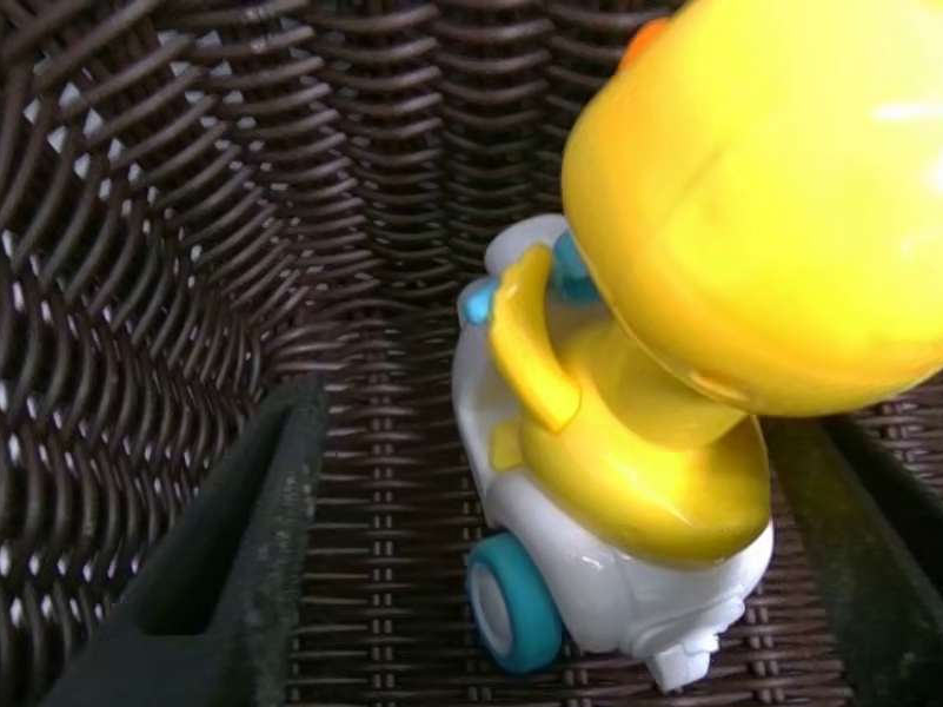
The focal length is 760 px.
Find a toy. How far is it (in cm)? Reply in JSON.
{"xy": [829, 174], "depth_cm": 7.2}
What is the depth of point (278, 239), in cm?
17.3
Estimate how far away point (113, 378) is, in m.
0.137
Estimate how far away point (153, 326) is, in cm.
15.0
